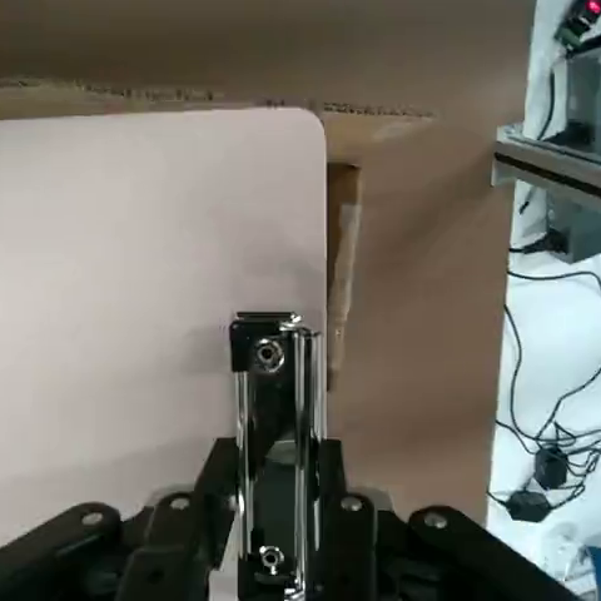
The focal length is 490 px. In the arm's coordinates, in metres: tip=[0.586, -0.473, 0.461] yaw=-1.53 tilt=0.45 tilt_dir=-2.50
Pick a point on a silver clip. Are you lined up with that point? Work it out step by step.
Silver clip: pixel (269, 432)
Where the gripper would land: (280, 464)
Offset right in the image ≈ -0.003 m
Offset up in the image ≈ 0.017 m
Image right, in the arm's axes = (cos(yaw), sin(yaw)) = (cos(-1.53), sin(-1.53)) = (0.041, -0.999)
Image up, in the arm's axes = (-sin(yaw), cos(yaw)) = (0.999, 0.041)
Move = offset right · image right + offset up · image up = -0.003 · (0.041, -0.999) + 0.017 · (0.999, 0.041) = (0.017, 0.004) m
Goal = tip + move = (0.586, -0.473) + (0.017, 0.004) = (0.603, -0.469) m
Length of the move = √(0.017² + 0.004²) = 0.017 m
Lined up (within 0.02 m)? 0.017 < 0.02, so yes
